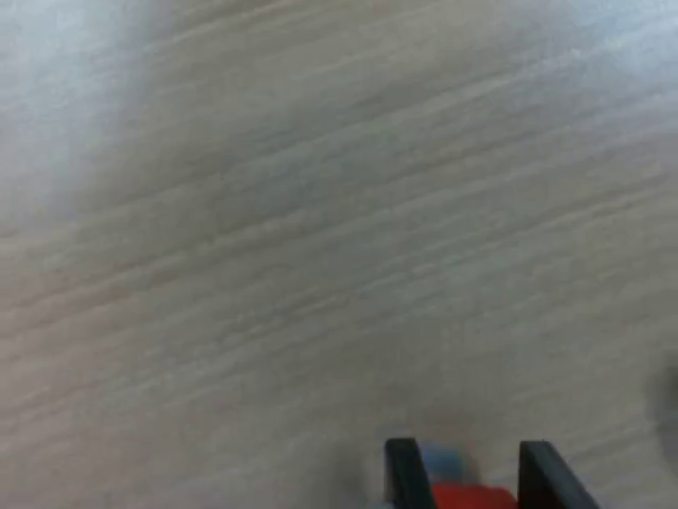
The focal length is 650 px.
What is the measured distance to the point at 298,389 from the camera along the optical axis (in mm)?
177

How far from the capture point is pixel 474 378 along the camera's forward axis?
0.18 metres

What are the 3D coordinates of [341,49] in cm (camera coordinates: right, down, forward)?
(0.1, -5.5, 17.2)

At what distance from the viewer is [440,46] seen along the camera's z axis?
17.3 cm

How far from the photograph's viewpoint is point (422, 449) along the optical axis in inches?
7.07

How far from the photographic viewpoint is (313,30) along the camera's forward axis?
17.2 centimetres

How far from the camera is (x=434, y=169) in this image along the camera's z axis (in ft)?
0.57

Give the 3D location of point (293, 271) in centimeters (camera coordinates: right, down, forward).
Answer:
(-1.2, 0.4, 17.5)

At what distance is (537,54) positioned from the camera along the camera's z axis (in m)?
0.17

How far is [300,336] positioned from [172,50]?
0.272ft

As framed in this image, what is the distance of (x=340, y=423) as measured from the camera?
0.585 ft

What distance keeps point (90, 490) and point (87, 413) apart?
21mm

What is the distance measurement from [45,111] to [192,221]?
4.7 centimetres

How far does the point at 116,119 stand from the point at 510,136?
105mm

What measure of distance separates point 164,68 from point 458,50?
7.8 centimetres

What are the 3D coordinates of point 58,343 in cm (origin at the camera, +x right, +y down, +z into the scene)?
(-7.5, 2.3, 17.4)

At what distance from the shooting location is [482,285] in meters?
0.18
